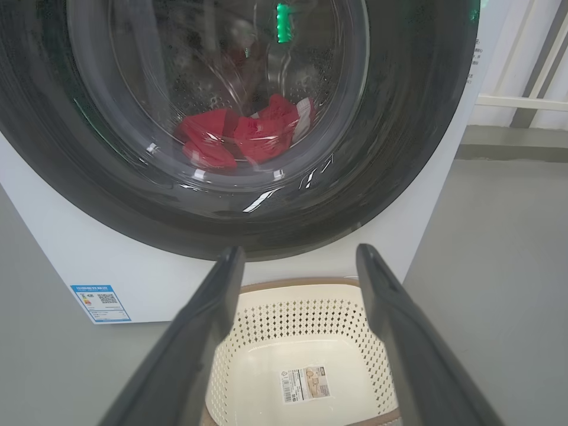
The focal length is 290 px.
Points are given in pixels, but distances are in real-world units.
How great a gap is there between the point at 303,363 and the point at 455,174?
2.923 feet

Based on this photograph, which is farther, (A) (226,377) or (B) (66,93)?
(A) (226,377)

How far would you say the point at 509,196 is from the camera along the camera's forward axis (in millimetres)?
911

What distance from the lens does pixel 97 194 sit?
33.1 cm

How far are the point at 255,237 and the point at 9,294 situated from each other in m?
0.626

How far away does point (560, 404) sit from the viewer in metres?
0.431

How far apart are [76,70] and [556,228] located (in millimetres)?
1144

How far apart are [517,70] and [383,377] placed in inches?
52.97

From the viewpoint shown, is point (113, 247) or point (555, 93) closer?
point (113, 247)

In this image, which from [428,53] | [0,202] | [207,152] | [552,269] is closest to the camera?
[428,53]

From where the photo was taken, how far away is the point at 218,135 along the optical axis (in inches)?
16.42

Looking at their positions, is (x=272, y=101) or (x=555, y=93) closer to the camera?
(x=272, y=101)

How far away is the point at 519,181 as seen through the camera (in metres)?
0.980

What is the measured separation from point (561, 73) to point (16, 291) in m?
1.890

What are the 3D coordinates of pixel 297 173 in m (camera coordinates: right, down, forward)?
(0.017, -0.052, 0.374)

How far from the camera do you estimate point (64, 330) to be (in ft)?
1.823

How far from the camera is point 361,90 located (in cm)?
30.7

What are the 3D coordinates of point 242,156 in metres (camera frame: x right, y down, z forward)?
(-0.061, -0.082, 0.417)

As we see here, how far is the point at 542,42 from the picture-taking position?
1009 mm

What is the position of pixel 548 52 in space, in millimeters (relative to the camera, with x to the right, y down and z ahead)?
(1035, -629, 1007)

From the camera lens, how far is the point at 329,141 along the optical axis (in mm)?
355

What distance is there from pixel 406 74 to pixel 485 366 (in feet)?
1.718

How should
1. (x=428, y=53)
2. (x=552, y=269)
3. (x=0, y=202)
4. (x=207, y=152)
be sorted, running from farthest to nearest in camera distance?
(x=0, y=202), (x=552, y=269), (x=207, y=152), (x=428, y=53)
